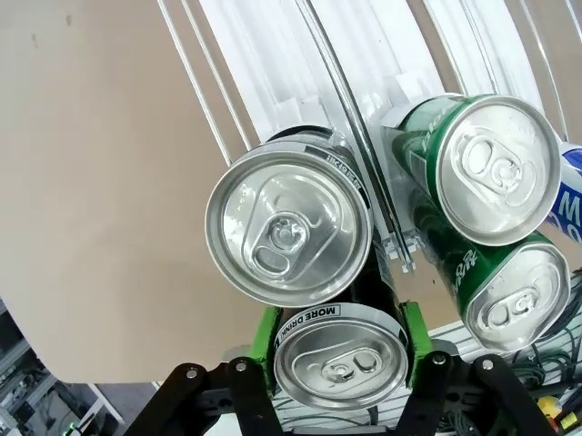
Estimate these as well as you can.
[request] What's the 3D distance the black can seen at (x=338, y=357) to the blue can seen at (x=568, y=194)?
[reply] Approximately 5.6 inches.
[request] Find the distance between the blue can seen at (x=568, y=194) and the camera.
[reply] Approximately 5.0 inches.
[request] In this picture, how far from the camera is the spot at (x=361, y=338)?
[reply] Approximately 4.3 inches.
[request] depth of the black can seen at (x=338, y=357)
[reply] Approximately 4.4 inches.
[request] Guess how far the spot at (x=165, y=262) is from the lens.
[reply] Approximately 11.4 inches.
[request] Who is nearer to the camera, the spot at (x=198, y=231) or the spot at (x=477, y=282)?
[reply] The spot at (x=477, y=282).
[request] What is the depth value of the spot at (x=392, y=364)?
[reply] Approximately 4.3 inches.
